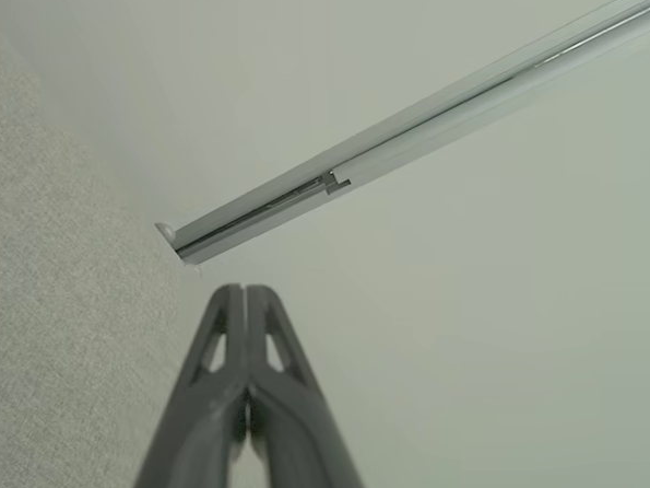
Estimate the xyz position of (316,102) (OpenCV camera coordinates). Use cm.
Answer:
(-1.2, -18.8, 72.3)

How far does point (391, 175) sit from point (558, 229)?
0.27 meters

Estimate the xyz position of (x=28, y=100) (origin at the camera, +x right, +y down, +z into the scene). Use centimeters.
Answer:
(-19.8, -9.7, 34.0)

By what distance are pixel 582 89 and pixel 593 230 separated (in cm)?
21.8

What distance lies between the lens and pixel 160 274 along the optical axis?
1.292 ft

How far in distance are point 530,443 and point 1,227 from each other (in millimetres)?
1064

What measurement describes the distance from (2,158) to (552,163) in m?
0.71

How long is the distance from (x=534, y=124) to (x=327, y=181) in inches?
11.20

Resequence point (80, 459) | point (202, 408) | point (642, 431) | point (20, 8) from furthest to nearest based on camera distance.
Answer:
point (642, 431)
point (20, 8)
point (80, 459)
point (202, 408)

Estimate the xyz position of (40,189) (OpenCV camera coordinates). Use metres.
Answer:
(-0.164, -0.032, 0.293)

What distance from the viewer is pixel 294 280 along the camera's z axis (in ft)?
2.75

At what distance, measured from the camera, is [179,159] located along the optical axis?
29.16 inches

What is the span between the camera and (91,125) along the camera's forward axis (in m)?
0.70

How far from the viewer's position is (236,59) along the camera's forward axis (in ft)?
2.24

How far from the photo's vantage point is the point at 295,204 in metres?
0.78

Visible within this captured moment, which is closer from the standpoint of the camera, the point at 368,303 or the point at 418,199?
the point at 418,199

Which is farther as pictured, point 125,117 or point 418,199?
point 418,199

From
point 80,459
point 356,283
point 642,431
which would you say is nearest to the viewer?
point 80,459

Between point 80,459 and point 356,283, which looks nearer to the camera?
point 80,459

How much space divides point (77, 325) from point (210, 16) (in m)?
0.51

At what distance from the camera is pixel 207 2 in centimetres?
64.8

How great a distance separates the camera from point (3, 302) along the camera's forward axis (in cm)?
22.3

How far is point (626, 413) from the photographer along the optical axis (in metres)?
1.04
